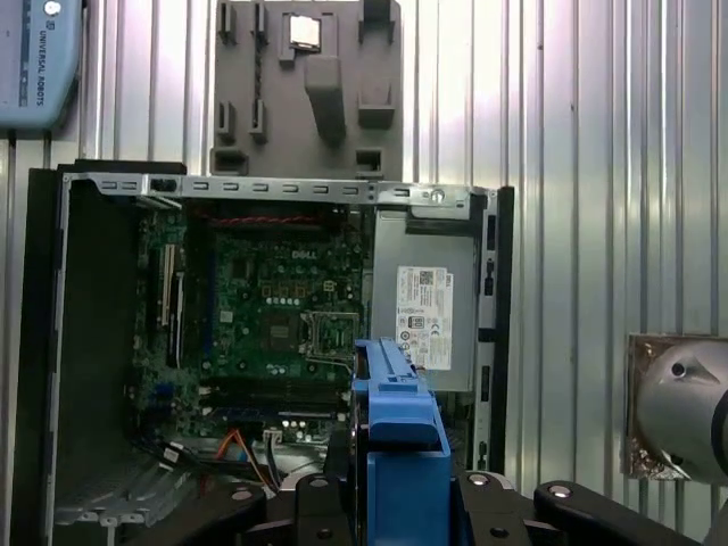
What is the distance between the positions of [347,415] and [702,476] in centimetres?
35.9

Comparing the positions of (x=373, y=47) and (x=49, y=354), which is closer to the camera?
(x=49, y=354)

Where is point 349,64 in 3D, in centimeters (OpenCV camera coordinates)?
(-1.3, -23.8, 50.1)

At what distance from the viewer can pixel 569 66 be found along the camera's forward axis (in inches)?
20.20

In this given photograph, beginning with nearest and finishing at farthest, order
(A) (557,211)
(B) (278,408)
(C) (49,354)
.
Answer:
1. (C) (49,354)
2. (B) (278,408)
3. (A) (557,211)

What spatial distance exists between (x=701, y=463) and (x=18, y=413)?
23.31 inches

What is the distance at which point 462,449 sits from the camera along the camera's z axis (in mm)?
344

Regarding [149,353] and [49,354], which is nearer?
[49,354]

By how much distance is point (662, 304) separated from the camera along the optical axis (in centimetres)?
50.6

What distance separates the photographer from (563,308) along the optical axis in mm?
507

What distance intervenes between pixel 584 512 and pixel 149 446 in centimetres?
42.9

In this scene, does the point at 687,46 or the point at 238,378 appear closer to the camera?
the point at 238,378

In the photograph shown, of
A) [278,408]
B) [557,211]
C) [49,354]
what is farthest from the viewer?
[557,211]

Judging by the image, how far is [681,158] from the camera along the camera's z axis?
0.511m

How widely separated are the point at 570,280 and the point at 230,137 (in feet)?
1.346

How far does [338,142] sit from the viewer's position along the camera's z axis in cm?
50.0

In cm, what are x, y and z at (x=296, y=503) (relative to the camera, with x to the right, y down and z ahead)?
(-1.5, 5.3, 10.6)

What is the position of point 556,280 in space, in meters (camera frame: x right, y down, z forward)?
(0.221, 0.003, 0.508)

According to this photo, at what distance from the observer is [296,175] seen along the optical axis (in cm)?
49.7

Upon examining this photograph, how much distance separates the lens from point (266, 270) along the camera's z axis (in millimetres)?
484

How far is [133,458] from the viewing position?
454mm

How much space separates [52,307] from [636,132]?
603mm

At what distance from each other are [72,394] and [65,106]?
1.071 feet
